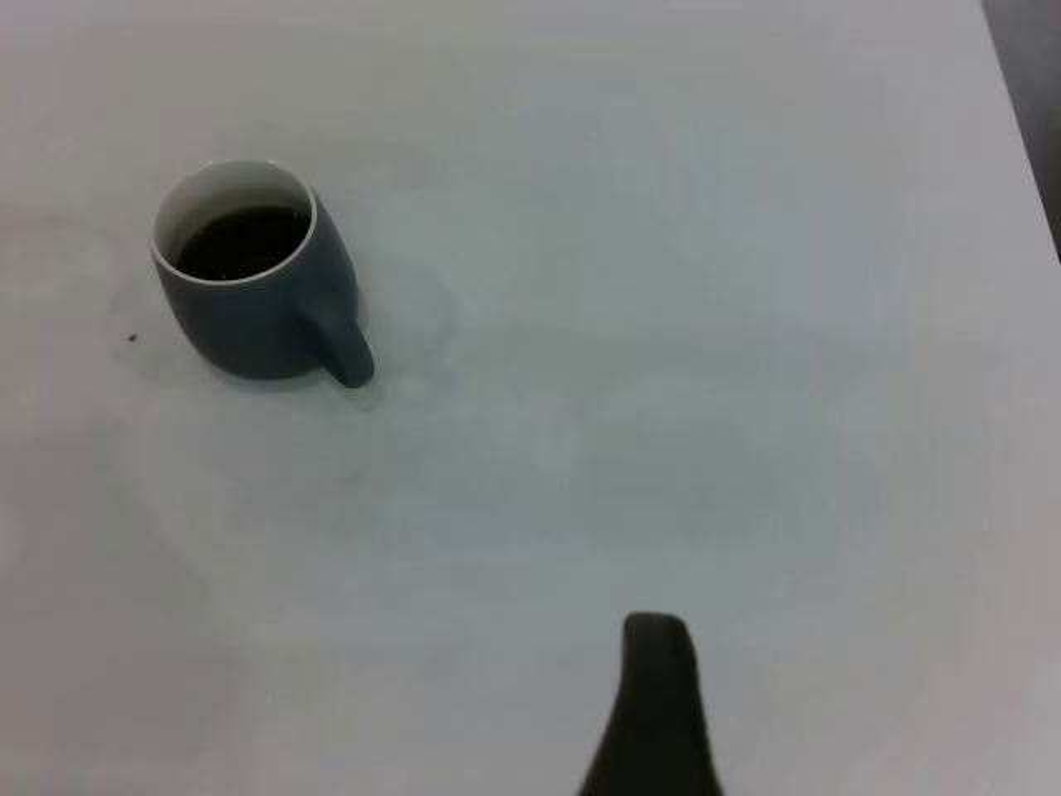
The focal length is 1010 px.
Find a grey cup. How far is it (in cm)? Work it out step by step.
Location: (249, 307)
Opposite edges: (220, 164), (291, 377)
Span in the image = √((291 - 220)² + (377 - 164)²) = 225 px
Physical span ≈ 11.5 cm
Depth = focal length × physical span / span in the image = 1010 × 11.5 / 225 = 51.6 cm
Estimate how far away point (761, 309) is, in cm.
57.4
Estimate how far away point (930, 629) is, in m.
0.482
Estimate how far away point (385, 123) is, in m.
0.642
